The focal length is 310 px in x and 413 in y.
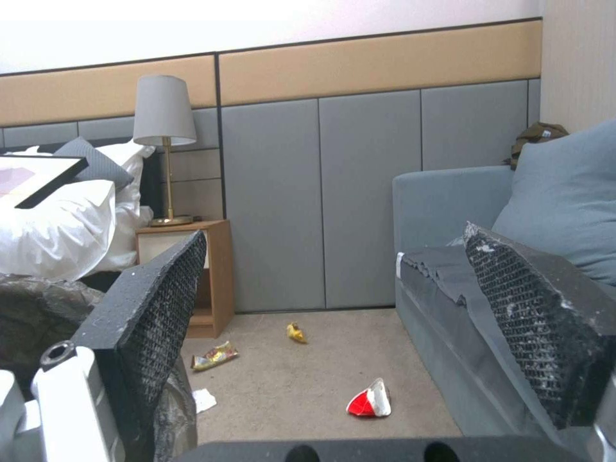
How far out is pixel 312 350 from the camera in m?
1.28

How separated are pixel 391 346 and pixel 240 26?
1376mm

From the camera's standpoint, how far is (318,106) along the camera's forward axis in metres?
1.56

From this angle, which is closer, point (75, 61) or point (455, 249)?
point (455, 249)

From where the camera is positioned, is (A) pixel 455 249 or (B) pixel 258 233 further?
(B) pixel 258 233

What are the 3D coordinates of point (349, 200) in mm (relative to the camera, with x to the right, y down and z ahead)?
(204, -122, 1598)

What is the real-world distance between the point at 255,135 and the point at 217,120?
21.1cm

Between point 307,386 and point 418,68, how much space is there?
1199 millimetres

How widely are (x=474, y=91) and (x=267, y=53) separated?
1.01 meters

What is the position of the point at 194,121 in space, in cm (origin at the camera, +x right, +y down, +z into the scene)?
(-60.6, -43.7, 163.1)

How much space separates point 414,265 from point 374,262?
48.2 cm

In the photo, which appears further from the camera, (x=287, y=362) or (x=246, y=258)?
(x=246, y=258)

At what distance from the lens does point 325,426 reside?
89.9cm

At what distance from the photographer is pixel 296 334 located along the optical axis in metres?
1.38

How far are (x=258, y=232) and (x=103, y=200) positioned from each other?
705 mm

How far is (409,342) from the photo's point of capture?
50.95 inches

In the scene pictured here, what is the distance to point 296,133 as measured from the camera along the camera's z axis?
1.59m

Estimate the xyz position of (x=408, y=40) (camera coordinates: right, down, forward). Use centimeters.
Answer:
(47.3, -68.9, 148.4)

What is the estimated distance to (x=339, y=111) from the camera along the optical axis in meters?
1.55

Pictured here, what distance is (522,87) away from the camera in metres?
1.43

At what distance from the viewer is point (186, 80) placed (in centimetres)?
163.3
